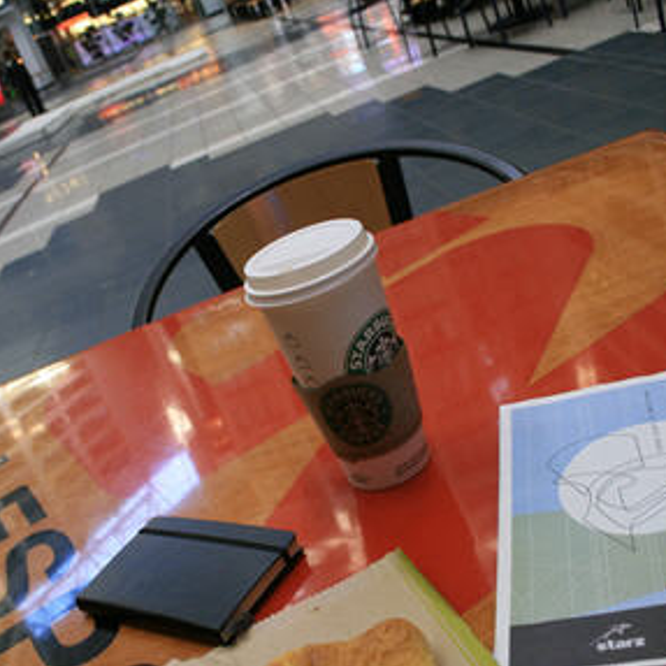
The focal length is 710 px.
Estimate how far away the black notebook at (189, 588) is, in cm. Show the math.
Opposite edges: (77, 603), (302, 548)
Real size ≈ 19.6 cm
Size in pixels = √((302 - 77)² + (603 - 548)²) = 232 px
Distance = focal length × real size / size in pixels = 710 × 19.6 / 232 = 60.0 cm
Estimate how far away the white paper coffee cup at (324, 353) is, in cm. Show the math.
Opposite edges: (299, 228), (377, 491)
Real size ≈ 21.0 cm
Size in pixels = √((377 - 299)² + (491 - 228)²) = 274 px
Distance = focal length × real size / size in pixels = 710 × 21.0 / 274 = 54.4 cm
